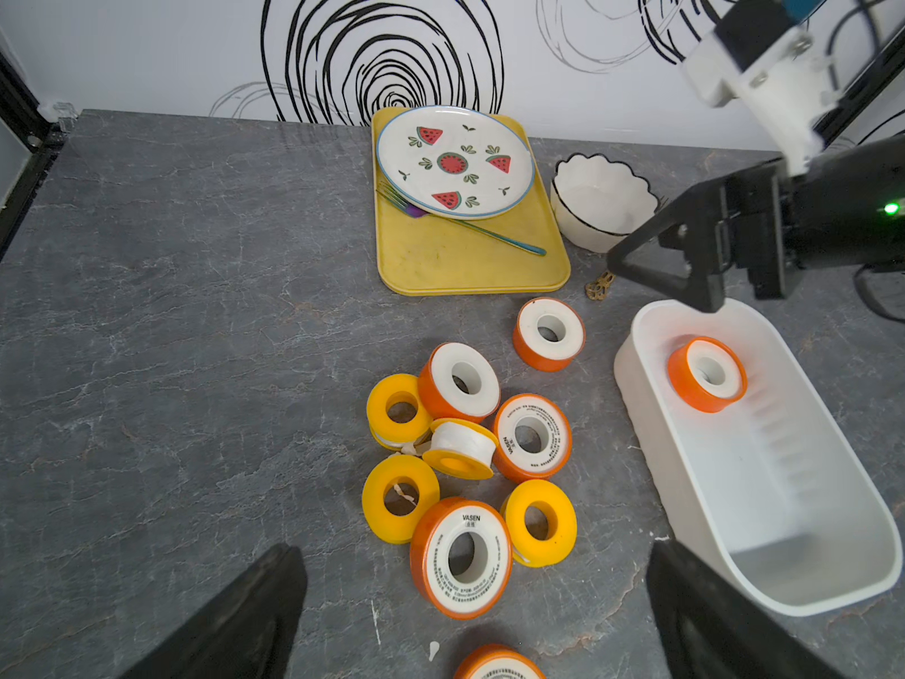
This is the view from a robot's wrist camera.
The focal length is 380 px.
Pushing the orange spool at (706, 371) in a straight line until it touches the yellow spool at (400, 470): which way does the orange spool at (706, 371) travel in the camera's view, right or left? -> left
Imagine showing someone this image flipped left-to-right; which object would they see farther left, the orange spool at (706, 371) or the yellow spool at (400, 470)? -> the orange spool
